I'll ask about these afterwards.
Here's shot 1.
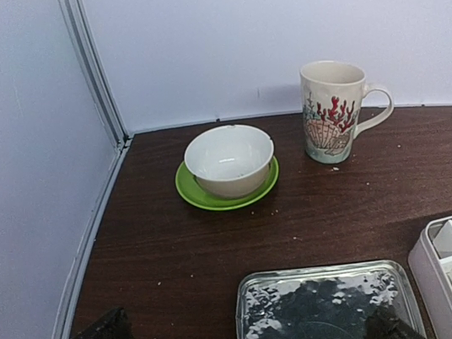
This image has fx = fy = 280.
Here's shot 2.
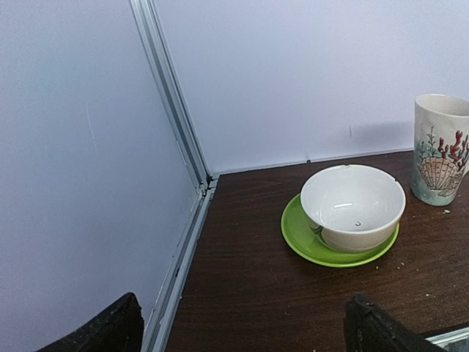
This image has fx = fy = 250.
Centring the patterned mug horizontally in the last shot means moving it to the left.
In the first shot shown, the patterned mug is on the right.
